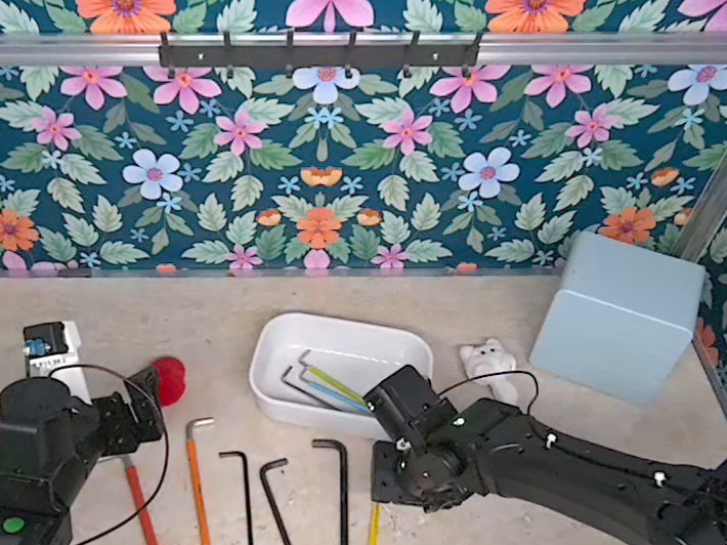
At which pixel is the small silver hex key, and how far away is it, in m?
(284, 377), 1.096 m
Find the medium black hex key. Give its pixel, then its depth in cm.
(283, 526), 95.2 cm
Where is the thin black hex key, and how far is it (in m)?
(221, 453), 1.017 m
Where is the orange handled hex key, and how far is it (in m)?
(202, 420), 1.050 m
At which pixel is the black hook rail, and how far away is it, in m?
(414, 55), 0.938 m
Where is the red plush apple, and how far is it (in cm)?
(168, 370), 109.6 cm
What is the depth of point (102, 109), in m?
1.03
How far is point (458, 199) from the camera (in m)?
1.16
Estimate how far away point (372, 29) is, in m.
0.95
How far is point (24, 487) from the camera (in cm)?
60.7
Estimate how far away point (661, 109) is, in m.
1.04
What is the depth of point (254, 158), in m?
1.10
